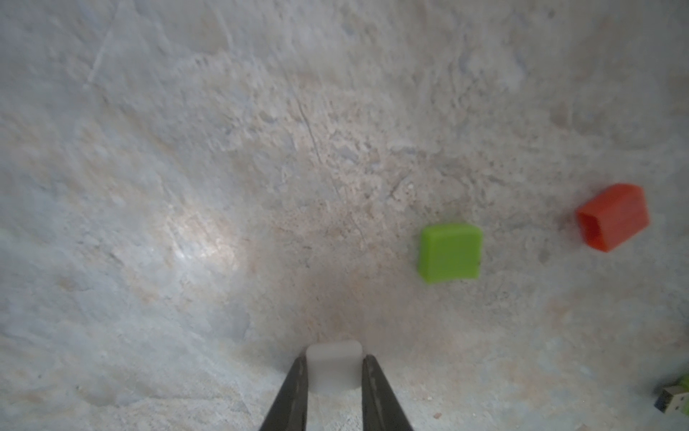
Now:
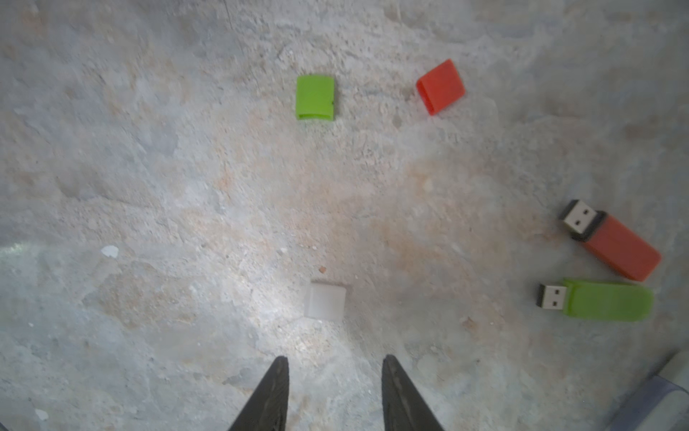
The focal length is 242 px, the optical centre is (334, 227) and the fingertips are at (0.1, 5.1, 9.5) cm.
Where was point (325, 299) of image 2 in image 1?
out of view
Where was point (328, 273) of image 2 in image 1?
[443, 418]
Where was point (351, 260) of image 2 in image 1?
[470, 402]
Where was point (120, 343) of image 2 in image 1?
out of view
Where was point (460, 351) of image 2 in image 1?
out of view
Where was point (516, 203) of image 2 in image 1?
[658, 318]
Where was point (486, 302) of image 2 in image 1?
[604, 409]
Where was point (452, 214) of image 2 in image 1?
[588, 341]
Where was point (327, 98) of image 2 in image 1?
[474, 259]
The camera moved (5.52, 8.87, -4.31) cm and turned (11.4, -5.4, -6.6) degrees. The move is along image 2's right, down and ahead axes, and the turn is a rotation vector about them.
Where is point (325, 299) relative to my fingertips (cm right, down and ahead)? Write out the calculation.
In image 1: out of view, so can't triangulate
Depth ≈ 13.7 cm
Right of the camera ≈ -0.5 cm
Down from the camera ≈ 3.8 cm
Offset = (right, down, depth) - fingertips = (-0.5, 3.8, 13.7) - (0.1, 5.1, 9.5) = (-0.6, -1.3, 4.2) cm
Would closing now pinch that exact spot? no
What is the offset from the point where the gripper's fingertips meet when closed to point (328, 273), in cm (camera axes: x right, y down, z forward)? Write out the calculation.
In image 1: (443, 418)
Lens distortion: small
With the camera's turn undone = (443, 418) rotated by (-11.4, 5.4, 6.6) degrees = (468, 544)
Parallax in y = 544 - 273 = 271 px
Pixels from centre = 544 - 227 = 317 px
Depth = (focal length * move down - pixels from centre * move ahead) / parallax = (242 * 8.87 - 317 * (-4.31)) / 271 = (2146.54 - (-1366.27)) / 271 = 3512.81 / 271 = 13.0 cm
Right of the camera ≈ -0.4 cm
Down from the camera ≈ 2.3 cm
Offset = (right, down, depth) - fingertips = (-0.4, 2.3, 13.0) - (0.1, 5.1, 9.5) = (-0.5, -2.8, 3.5) cm
Would closing now pinch that exact spot? no
